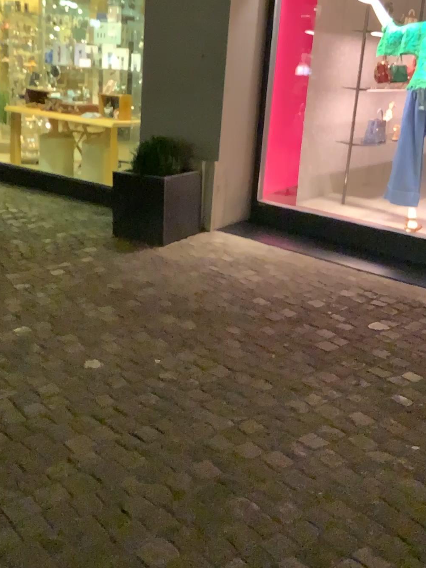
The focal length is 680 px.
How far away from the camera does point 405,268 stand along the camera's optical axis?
15.9ft

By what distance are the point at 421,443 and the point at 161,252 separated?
8.69 feet

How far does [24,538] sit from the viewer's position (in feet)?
6.68

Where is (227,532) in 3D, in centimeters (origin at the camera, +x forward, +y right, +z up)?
(213, 4, -75)

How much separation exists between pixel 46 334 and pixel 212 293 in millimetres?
1110

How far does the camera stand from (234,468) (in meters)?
2.44

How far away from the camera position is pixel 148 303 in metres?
3.89

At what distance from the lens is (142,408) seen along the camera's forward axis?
2.80m

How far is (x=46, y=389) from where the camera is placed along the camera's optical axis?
289 centimetres

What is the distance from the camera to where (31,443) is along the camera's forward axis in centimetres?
251

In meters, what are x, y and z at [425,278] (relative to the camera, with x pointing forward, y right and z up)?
(4.68, 1.43, 0.05)

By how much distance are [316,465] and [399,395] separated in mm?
700

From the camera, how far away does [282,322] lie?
3.76 meters

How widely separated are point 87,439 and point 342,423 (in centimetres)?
100

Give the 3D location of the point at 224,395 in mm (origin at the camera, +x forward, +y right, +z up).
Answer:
(2940, 49, -471)

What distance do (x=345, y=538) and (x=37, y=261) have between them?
292 centimetres

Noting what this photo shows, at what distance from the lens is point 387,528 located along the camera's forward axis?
2196 mm
